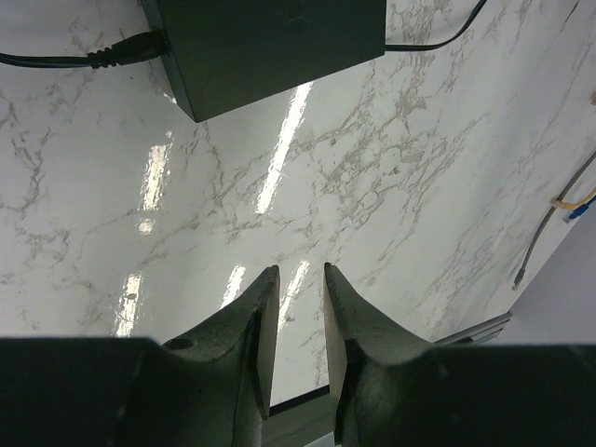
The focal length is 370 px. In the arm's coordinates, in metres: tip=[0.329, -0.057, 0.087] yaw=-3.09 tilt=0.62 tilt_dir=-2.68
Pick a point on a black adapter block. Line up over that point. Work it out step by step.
Black adapter block: at (238, 51)
Going straight down, the gripper lands at: (221, 186)
Error right in the image ≈ 0.004 m
Error up in the image ≈ 0.074 m
Image right, in the arm's axes = (cos(yaw), sin(yaw)) = (cos(-3.09), sin(-3.09)) = (-0.999, -0.052)
Image up, in the arm's axes = (-sin(yaw), cos(yaw)) = (0.052, -0.999)
Move = error right × image right + error up × image up = 0.004 × (-0.999, -0.052) + 0.074 × (0.052, -0.999) = (0.000, -0.074) m
Target = tip + move = (0.329, -0.057) + (0.000, -0.074) = (0.329, -0.131) m
Length of the move = √(0.000² + (-0.074)²) = 0.074 m
Lined up already (within 0.02 m)? 0.074 ≥ 0.02, so no
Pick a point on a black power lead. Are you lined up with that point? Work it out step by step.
Black power lead: at (147, 46)
Going straight down, the gripper lands at: (221, 186)
Error right in the image ≈ -0.027 m
Error up in the image ≈ 0.078 m
Image right, in the arm's axes = (cos(yaw), sin(yaw)) = (cos(-3.09), sin(-3.09)) = (-0.999, -0.052)
Image up, in the arm's axes = (-sin(yaw), cos(yaw)) = (0.052, -0.999)
Move = error right × image right + error up × image up = -0.027 × (-0.999, -0.052) + 0.078 × (0.052, -0.999) = (0.031, -0.077) m
Target = tip + move = (0.329, -0.057) + (0.031, -0.077) = (0.360, -0.134) m
Length of the move = √(0.031² + (-0.077)²) = 0.083 m
Lined up (within 0.02 m)? 0.083 ≥ 0.02, so no
